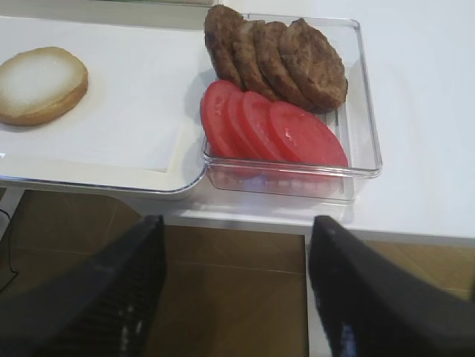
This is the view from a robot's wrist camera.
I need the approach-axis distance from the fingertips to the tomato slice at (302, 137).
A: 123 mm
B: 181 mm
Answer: B
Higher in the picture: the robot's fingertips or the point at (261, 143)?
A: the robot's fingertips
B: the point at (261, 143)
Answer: B
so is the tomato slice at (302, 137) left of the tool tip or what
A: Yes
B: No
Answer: B
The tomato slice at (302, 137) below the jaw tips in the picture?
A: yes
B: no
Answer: B
